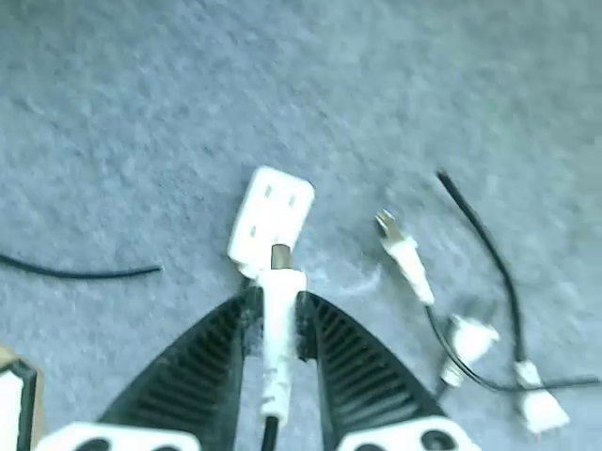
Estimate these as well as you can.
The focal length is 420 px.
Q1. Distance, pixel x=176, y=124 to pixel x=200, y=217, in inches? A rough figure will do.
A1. 2 in

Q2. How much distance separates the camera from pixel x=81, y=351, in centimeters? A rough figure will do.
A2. 24 cm

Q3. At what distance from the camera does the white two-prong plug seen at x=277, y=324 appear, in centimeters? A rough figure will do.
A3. 13 cm

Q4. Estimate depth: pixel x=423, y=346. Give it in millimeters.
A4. 243 mm

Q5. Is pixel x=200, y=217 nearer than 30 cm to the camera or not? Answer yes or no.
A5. yes

